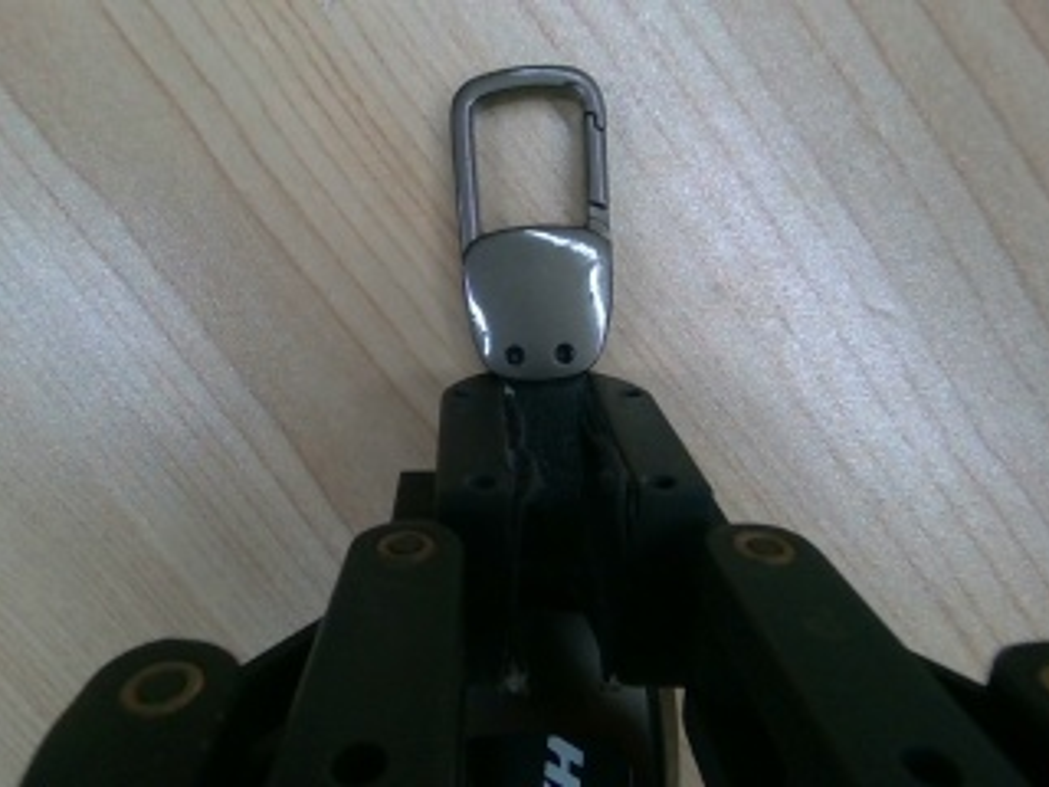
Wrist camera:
Operator: Determine whether the grey metal carabiner clip at (532, 211) is narrower than 1 cm. Answer yes or no.
Robot: No
